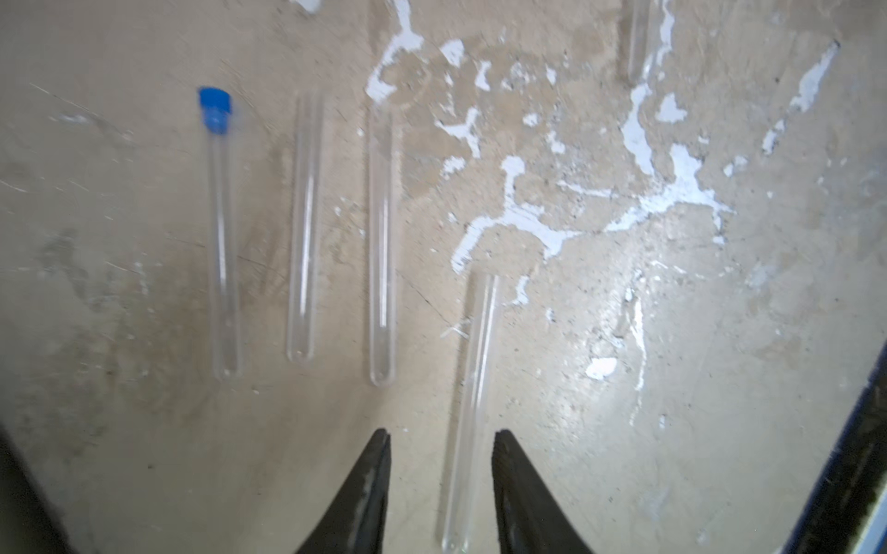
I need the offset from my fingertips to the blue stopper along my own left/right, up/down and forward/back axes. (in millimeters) 133 left, 87 up, 140 forward
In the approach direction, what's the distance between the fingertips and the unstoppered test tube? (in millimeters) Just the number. 72
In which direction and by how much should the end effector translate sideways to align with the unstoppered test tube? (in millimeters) 18 right
